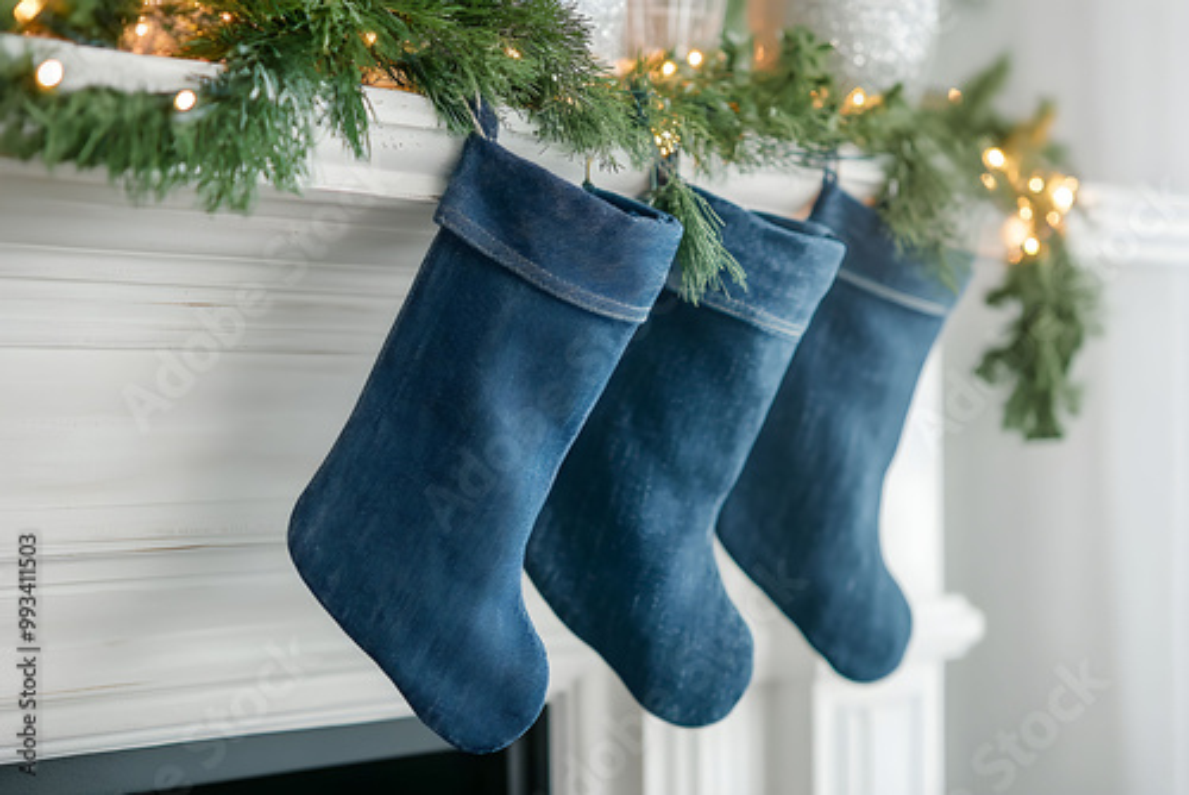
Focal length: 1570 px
What is the depth value of the evergreen sprig seen at (1042, 341)? (Unit: metres) Round it. Return JSON.
=> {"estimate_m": 1.6}
Between the point at (1023, 217) and the point at (483, 672), what's closest to the camera? Return JSON.
=> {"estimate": "point at (483, 672)"}
please estimate depth for the stocking cuff seen at (560, 232)
(Unit: metres) Round it. Return JSON.
=> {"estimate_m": 1.2}
How far is the denim stocking seen at (474, 436) from me, looking through this camera? (Unit: metres) Round it. Return JSON.
=> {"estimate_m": 1.2}
